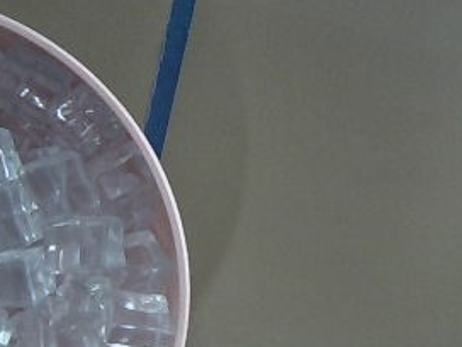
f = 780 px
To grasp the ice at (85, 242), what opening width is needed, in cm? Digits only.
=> 2.9
